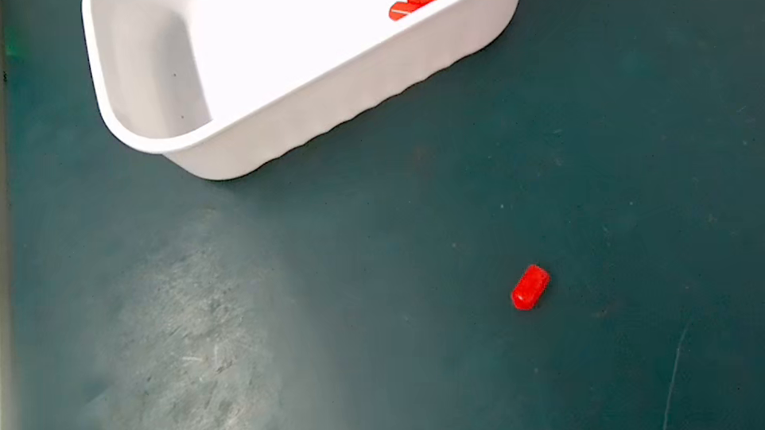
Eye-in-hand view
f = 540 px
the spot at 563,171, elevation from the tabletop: 0.000 meters
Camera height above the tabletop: 0.270 meters
